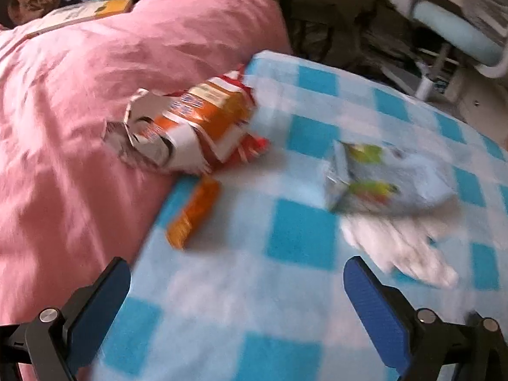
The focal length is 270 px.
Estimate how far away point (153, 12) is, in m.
0.34
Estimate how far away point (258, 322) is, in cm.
15.9
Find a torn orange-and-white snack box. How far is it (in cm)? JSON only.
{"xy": [190, 129], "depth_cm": 19.5}
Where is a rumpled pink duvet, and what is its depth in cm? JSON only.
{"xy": [21, 146], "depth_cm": 17.5}
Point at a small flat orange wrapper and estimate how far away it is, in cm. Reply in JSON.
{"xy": [194, 212], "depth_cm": 18.6}
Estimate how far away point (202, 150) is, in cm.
20.2
